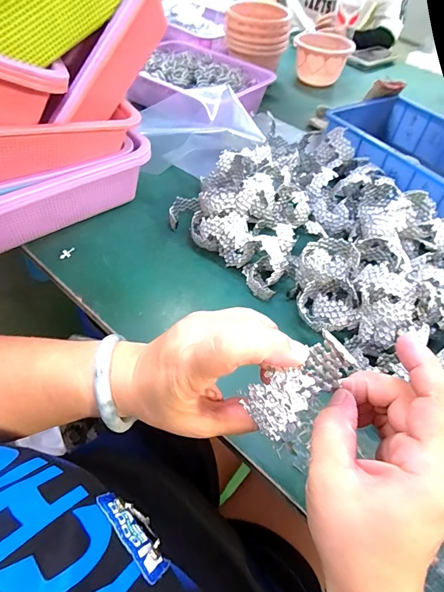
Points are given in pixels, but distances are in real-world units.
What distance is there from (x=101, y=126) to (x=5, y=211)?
145mm

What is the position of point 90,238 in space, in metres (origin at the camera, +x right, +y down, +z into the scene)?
(-0.179, -0.078, 0.476)

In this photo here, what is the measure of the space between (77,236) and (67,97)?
168mm

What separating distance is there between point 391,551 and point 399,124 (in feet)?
2.503

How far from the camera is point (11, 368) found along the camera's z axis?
0.248 meters

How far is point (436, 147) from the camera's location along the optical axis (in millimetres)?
645

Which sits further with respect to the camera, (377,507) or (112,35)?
(112,35)

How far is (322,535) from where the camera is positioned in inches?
6.56

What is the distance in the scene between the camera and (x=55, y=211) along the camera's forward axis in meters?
0.437

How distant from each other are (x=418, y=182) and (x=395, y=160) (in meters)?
0.054

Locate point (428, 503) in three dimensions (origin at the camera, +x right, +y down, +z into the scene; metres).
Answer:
(0.089, 0.089, 0.149)

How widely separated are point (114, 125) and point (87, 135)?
35mm

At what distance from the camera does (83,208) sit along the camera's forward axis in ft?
1.558

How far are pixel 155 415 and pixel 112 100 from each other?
40.0 cm

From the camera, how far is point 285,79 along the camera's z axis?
0.914 meters

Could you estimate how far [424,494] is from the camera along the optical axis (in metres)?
0.149

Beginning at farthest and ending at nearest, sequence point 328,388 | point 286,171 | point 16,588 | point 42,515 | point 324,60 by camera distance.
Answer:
point 324,60 > point 286,171 > point 328,388 > point 42,515 > point 16,588

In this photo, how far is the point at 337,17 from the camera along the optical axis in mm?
884

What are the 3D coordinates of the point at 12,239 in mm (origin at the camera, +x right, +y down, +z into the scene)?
(-257, -69, 429)

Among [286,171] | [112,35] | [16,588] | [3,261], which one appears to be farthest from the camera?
[3,261]

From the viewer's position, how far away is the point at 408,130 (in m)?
0.683

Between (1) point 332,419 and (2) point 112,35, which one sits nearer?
(1) point 332,419

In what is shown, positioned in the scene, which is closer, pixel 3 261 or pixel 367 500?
pixel 367 500
